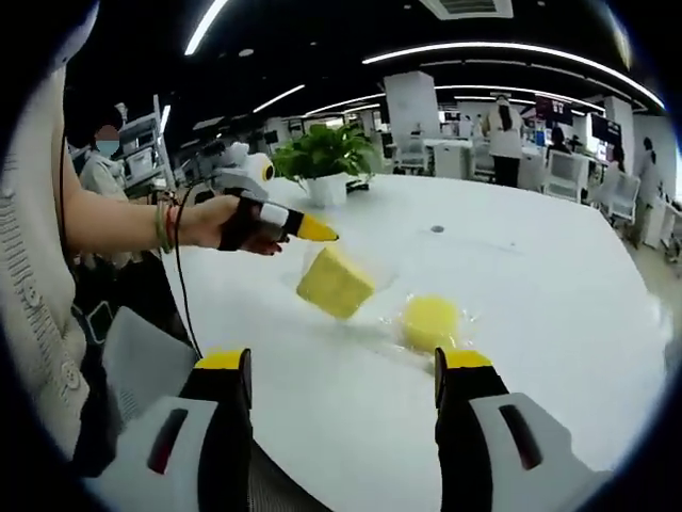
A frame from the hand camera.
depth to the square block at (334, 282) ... 294mm.
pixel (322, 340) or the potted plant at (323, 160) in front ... Pixel (322, 340).
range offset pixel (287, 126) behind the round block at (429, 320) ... 5205mm.
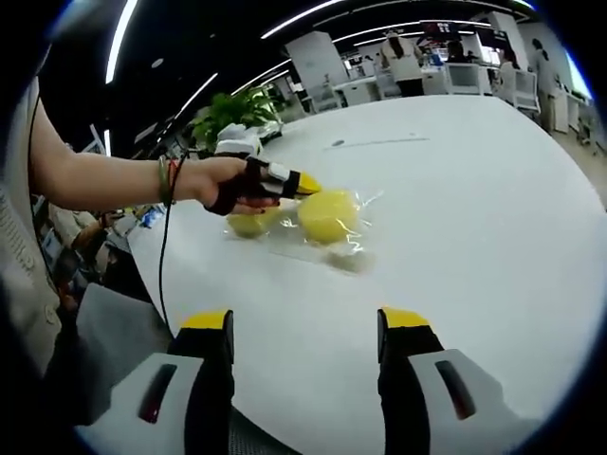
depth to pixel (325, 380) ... 138mm.
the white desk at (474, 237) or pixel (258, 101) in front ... The white desk at (474, 237).
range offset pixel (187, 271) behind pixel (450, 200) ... 141mm.
